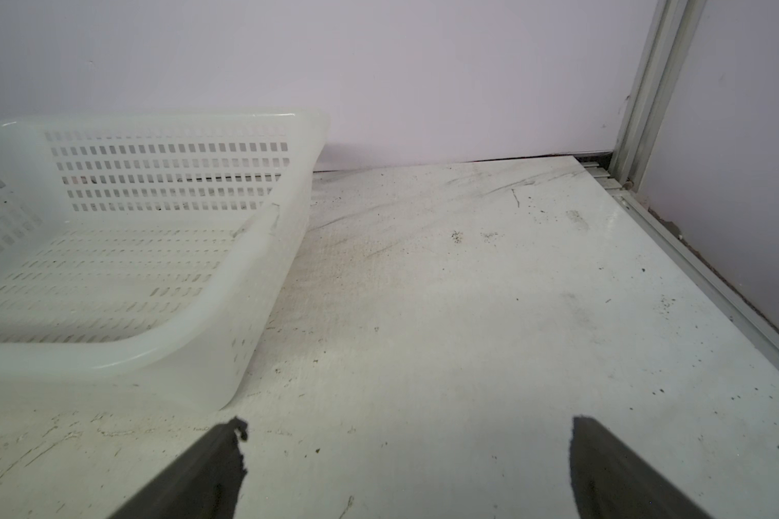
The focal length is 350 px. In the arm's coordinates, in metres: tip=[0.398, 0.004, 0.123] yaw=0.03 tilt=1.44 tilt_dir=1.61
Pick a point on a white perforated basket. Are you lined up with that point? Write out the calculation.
White perforated basket: pixel (106, 237)
Going straight down, the gripper lands: below the picture
Offset right in the picture: about -0.313 m
Offset up in the picture: about 0.245 m
Picture right, in the arm's axes = (cos(yaw), sin(yaw)) = (cos(0.03), sin(0.03)) = (1.000, 0.030)
Picture up, in the arm's axes = (-sin(yaw), cos(yaw)) = (-0.030, 1.000)
Move = offset right * picture right + offset up * picture up = -0.313 * (1.000, 0.030) + 0.245 * (-0.030, 1.000) = (-0.320, 0.236) m
New position = tip + move = (0.398, 0.004) + (-0.320, 0.236) = (0.078, 0.240) m
Length of the move = sqrt((-0.320)^2 + 0.236^2) = 0.398 m
Lined up (within 0.02 m)? 0.398 >= 0.02, so no
